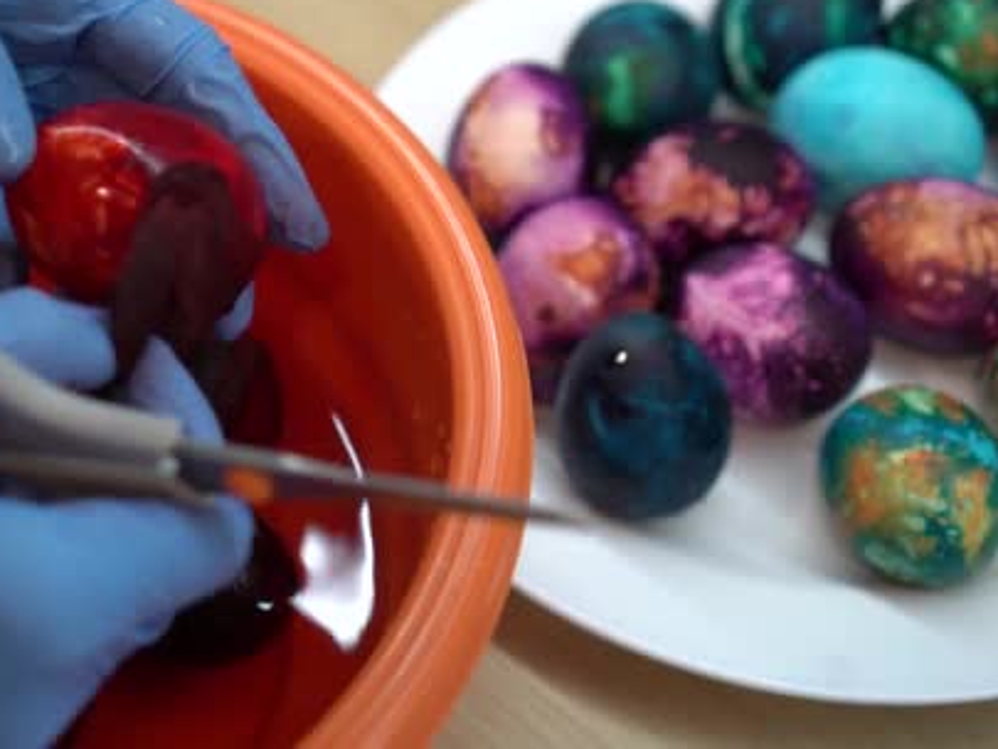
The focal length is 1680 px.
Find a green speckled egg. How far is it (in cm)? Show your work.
Position in the image: (917, 486)
Opposite edges: (856, 402), (979, 570)
Size in the image = sqrt((979 - 856)^2 + (570 - 402)^2) = 208 px
True size ≈ 4.9 cm
Depth = focal length * true size / size in the image = 1680 * 4.9 / 208 = 39.6 cm
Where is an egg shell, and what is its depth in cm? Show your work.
Position in the image: (876, 121)
Opposite edges: (772, 109), (984, 136)
Size in the image = sqrt((984 - 772)^2 + (136 - 109)^2) = 214 px
True size ≈ 5.9 cm
Depth = focal length * true size / size in the image = 1680 * 5.9 / 214 = 46.3 cm
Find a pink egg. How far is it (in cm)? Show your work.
Position in the image: (572, 279)
Opposite edges: (533, 392), (609, 203)
Size in the image = sqrt((609 - 533)^2 + (392 - 203)^2) = 204 px
True size ≈ 5.3 cm
Depth = focal length * true size / size in the image = 1680 * 5.3 / 204 = 43.6 cm
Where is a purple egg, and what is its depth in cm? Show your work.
Position in the image: (715, 188)
Opposite edges: (607, 190), (811, 186)
Size in the image = sqrt((811 - 607)^2 + (190 - 186)^2) = 204 px
True size ≈ 5.5 cm
Depth = focal length * true size / size in the image = 1680 * 5.5 / 204 = 45.3 cm
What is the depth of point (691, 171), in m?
0.448
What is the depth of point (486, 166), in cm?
45.5
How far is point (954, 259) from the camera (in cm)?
43.4
